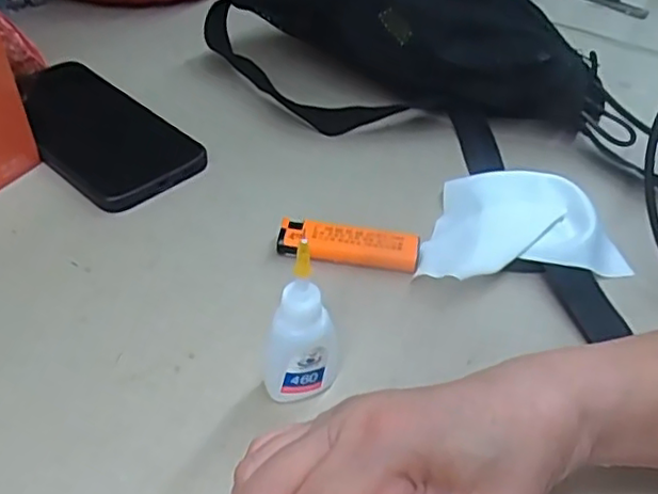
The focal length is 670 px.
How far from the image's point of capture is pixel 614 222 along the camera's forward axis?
1.395 feet

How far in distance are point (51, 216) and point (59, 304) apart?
2.93 inches

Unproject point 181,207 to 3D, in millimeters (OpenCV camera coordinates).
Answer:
(-91, -24, 416)

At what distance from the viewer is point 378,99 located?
1.679ft

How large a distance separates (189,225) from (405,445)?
0.796ft

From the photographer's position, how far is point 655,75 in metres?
0.57

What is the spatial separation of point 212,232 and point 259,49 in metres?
0.21

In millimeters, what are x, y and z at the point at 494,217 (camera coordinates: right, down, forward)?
(97, -18, 389)

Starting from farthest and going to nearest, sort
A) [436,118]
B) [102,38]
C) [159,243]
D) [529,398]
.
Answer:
[102,38] → [436,118] → [159,243] → [529,398]

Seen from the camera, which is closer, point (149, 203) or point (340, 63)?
point (149, 203)

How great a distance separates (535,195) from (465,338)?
112mm

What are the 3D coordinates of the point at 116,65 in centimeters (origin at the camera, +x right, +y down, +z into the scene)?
(-16.6, -14.2, 52.6)

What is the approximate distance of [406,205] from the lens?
16.92 inches

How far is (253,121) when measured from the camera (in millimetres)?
490

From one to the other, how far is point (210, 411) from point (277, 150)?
0.21 metres

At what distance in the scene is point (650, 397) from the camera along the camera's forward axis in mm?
241

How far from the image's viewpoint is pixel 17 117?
16.31 inches

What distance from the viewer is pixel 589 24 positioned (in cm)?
64.8

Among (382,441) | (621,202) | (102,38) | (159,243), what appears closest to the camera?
(382,441)

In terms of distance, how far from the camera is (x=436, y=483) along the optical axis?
0.20 m

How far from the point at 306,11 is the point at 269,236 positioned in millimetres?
209

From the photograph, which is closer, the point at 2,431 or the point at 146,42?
the point at 2,431
